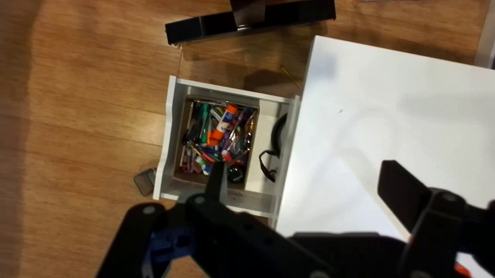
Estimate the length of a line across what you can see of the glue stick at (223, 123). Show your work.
Physical size ≈ 11.0 cm
Edges: (215, 139), (234, 104)
Size in the image = sqrt((234 - 215)^2 + (139 - 104)^2) = 40 px
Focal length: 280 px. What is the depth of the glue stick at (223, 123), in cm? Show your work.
Distance = focal length * physical size / size in the image = 280 * 11.0 / 40 = 77.0 cm
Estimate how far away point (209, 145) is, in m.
0.79
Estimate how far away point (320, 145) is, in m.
0.46
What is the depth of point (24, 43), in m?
1.23
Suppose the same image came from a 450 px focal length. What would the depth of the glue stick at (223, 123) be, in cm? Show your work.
Distance = focal length * physical size / size in the image = 450 * 11.0 / 40 = 123.8 cm
